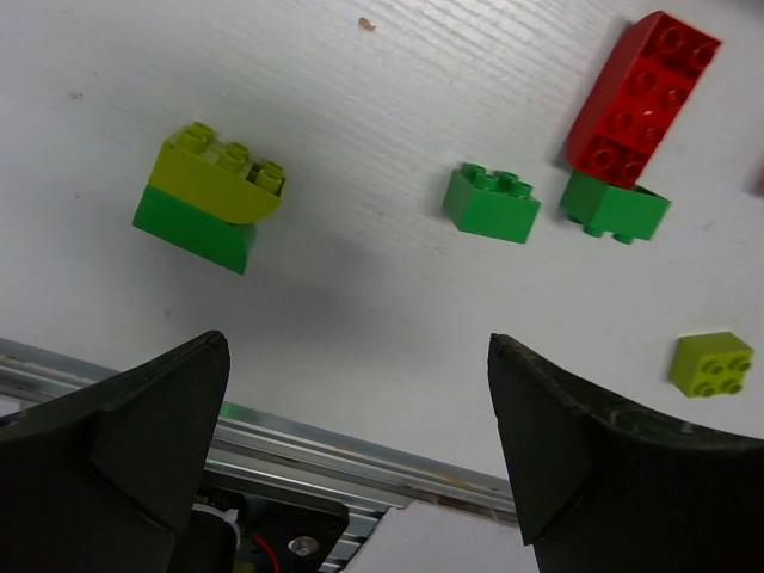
Moving the yellow-green brick seen at (712,363) horizontally to reach the green brick seen at (486,203): right or left?
Left
To get the green brick seen at (486,203) onto the yellow-green brick seen at (712,363), is the required image direction down or up?
Down
